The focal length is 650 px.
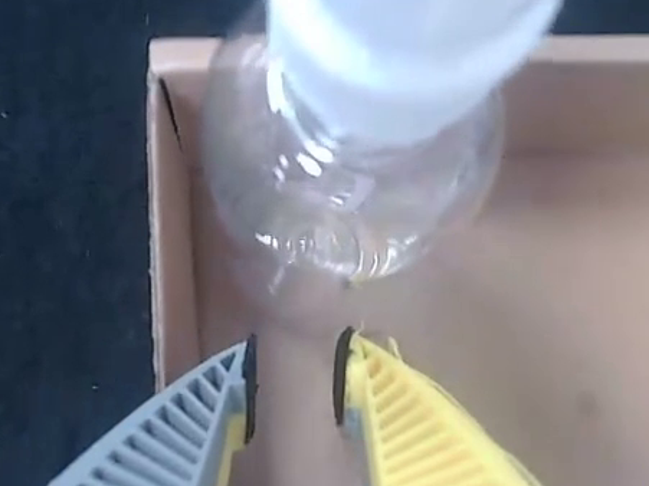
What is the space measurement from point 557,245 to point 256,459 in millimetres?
101

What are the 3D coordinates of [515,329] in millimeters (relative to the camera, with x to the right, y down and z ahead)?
(52, 24, 177)

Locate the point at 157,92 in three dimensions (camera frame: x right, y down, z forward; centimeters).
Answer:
(-3.6, -3.2, 14.1)

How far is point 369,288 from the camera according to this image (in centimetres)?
17.6

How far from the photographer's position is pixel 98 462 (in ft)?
0.307

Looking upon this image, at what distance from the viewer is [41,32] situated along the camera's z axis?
18.3 centimetres

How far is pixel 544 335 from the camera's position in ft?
0.582

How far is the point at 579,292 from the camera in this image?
7.13 inches

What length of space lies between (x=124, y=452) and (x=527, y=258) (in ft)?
0.410

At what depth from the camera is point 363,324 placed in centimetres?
17.4

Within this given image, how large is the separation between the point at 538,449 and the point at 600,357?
0.031m

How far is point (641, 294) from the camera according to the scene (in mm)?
183

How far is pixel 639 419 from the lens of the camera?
0.573ft

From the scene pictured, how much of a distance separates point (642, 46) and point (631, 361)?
0.276 feet

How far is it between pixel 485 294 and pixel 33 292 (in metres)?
0.118

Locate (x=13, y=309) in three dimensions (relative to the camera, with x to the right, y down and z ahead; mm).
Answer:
(-78, 17, 164)

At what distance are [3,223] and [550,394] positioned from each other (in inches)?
5.90

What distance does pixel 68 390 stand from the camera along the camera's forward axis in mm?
161
